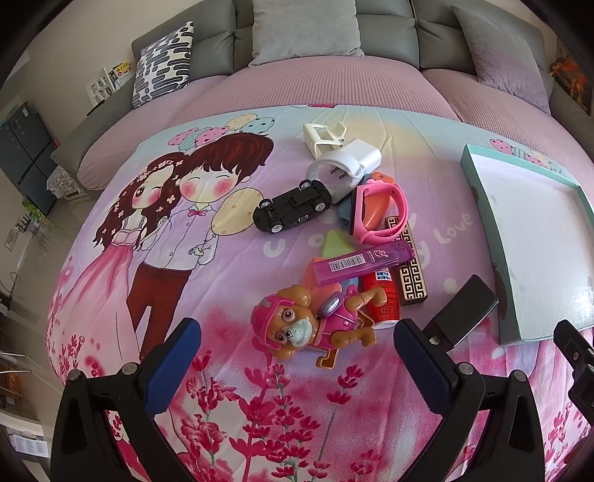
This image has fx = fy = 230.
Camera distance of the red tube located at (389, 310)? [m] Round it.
0.15 m or so.
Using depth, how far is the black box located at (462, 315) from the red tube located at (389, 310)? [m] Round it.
Estimated: 0.05 m.
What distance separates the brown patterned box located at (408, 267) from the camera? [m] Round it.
I'd say 0.17 m.
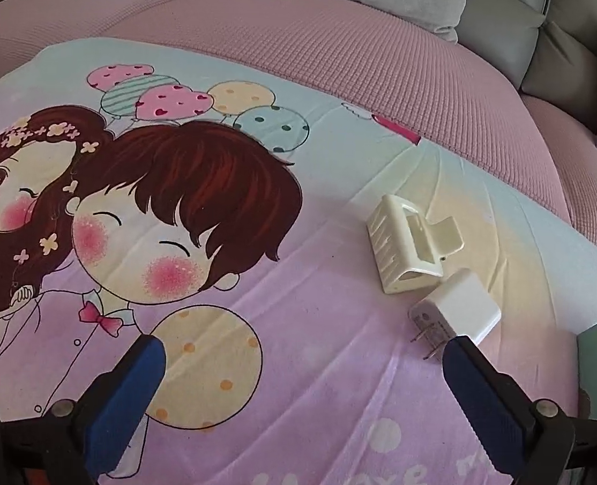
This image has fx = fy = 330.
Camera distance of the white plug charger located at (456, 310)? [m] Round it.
0.16 m or so.
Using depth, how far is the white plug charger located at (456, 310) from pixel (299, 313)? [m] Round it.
Estimated: 0.09 m.
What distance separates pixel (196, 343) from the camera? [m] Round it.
I'd say 0.15 m.
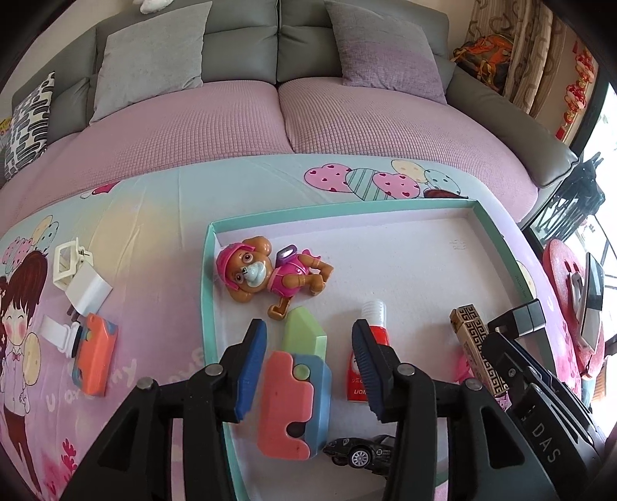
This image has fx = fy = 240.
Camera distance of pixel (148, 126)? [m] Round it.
0.35 m or so.
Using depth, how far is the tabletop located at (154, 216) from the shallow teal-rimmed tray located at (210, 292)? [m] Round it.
Estimated: 0.14 m.
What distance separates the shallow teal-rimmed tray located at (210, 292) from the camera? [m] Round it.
I'd say 0.16 m.
